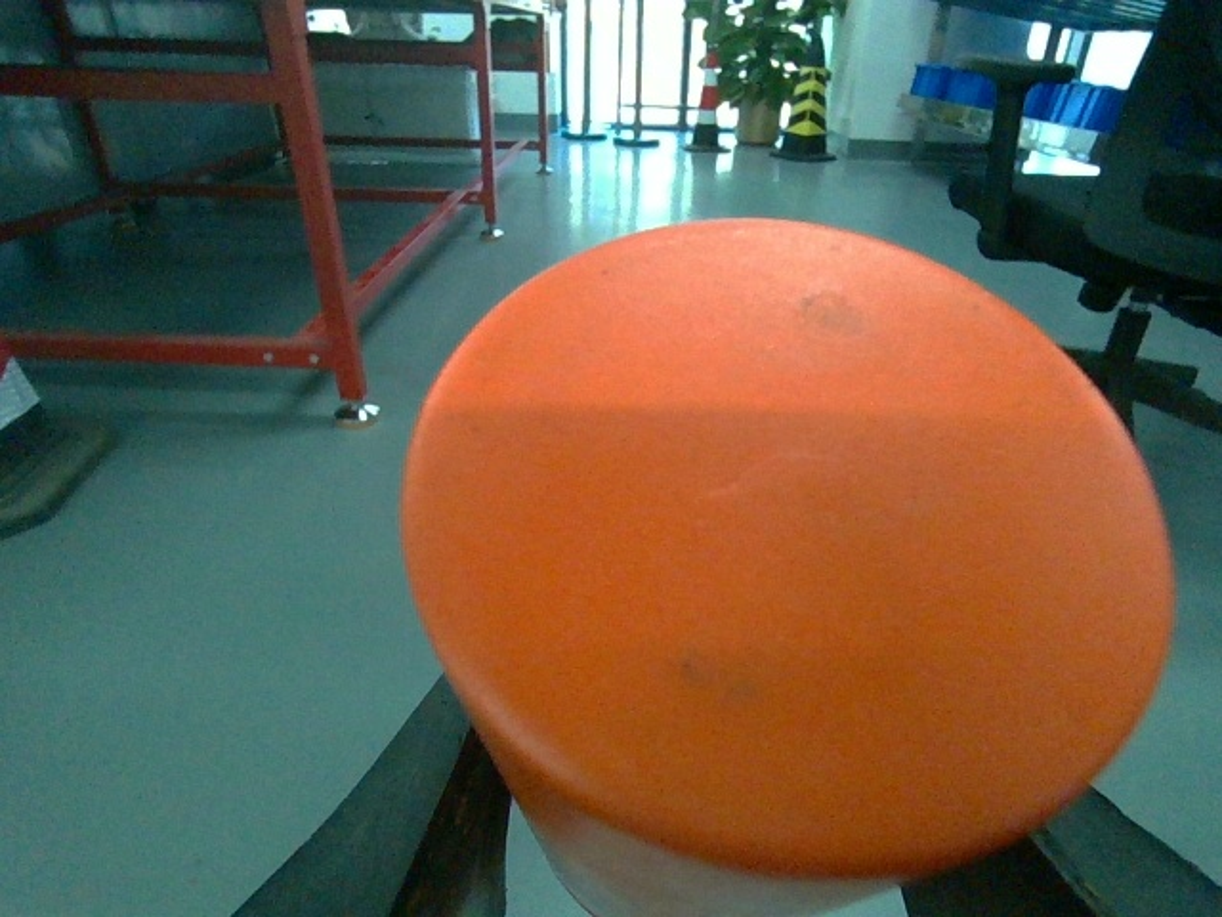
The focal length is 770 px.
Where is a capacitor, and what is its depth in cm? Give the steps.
Location: (783, 535)
Endpoints: (628, 235), (944, 868)
Size in pixels = √((944 - 628)² + (868 - 235)²) = 707 px
Physical size ≈ 6.1 cm
Distance from the camera = focal length · physical size / size in pixels = 770 · 6.1 / 707 = 6.6 cm
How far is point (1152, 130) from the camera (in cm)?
100.1
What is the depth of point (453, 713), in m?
0.076
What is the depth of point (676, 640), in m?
0.062
